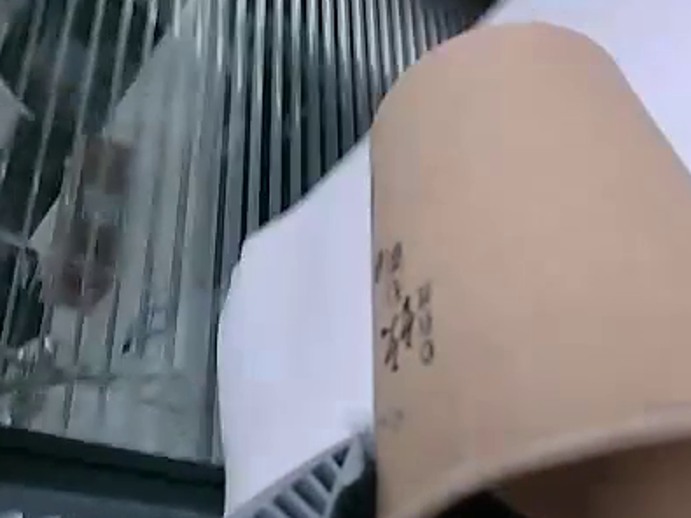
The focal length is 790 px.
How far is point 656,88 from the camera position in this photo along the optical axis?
1.079ft

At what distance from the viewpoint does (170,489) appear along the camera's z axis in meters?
0.532

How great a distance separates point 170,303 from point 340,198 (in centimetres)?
21.2

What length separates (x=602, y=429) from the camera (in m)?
0.086

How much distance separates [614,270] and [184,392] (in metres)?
0.571

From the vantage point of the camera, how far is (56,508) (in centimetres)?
50.8

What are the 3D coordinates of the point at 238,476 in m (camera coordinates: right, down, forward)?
(-0.073, 0.149, 0.540)

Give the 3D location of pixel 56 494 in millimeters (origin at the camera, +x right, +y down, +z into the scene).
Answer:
(-176, 145, 497)

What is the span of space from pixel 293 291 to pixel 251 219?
0.207 meters

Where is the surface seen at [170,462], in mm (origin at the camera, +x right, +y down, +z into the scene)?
(-117, 137, 536)

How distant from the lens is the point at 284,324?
54.6 centimetres

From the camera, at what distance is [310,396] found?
494 millimetres

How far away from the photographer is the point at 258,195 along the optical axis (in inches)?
29.93

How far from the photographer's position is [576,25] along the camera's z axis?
38.2 cm

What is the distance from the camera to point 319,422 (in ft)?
1.567

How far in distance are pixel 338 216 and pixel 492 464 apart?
1.440ft
